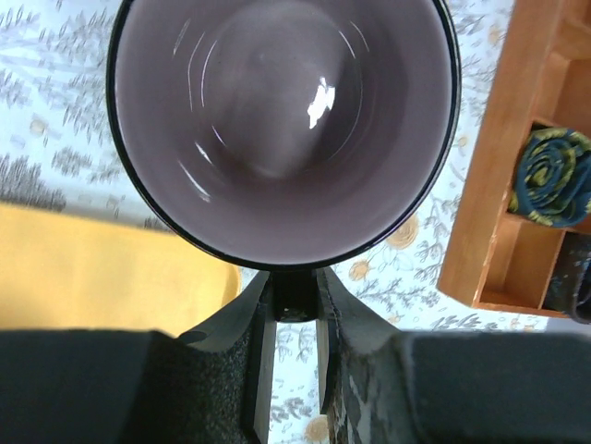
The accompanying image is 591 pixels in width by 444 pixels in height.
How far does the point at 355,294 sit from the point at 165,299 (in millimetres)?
165

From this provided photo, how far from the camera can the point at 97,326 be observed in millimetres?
263

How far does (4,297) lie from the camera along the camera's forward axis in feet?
0.786

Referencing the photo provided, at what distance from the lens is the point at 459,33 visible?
1.047 ft

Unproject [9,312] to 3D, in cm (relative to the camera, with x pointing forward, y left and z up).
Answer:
(24.2, 19.6, -5.8)

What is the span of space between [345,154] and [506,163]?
9.52 inches

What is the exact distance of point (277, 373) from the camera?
32.4 cm

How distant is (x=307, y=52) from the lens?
5.28 inches

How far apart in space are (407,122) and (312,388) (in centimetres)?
29.4

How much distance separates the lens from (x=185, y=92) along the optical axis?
0.392 feet

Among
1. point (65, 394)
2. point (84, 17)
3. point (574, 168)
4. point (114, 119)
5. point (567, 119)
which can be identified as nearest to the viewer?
point (65, 394)

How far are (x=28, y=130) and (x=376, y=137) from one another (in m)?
0.228

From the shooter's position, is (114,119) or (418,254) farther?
(418,254)

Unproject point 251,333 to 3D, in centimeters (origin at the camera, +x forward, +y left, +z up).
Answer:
(8.0, 1.0, -2.4)

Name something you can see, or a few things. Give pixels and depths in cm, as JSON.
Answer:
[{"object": "grey-purple cup", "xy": [281, 120], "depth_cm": 14.0}]

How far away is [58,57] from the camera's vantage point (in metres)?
0.226

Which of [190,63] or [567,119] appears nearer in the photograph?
[190,63]

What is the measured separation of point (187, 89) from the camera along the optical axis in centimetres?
12.0
